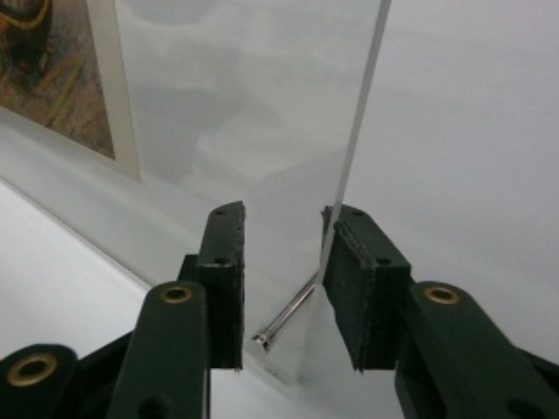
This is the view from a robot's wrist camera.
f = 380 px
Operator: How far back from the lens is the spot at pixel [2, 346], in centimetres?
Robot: In this image, the depth of the spot at pixel [2, 346] is roughly 15.2 centimetres.
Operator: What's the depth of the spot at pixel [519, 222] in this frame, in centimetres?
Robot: The distance from the camera to the spot at pixel [519, 222] is 17.6 centimetres.
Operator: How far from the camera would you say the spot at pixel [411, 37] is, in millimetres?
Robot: Seen from the camera, the spot at pixel [411, 37] lies at a depth of 284 millimetres.
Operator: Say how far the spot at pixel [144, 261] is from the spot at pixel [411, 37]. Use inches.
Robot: The estimated distance from the spot at pixel [411, 37] to the spot at pixel [144, 261] is 9.6 inches.
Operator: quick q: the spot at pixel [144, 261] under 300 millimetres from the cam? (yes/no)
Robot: yes
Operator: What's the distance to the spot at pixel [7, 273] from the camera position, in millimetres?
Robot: Seen from the camera, the spot at pixel [7, 273] lies at a depth of 176 millimetres.
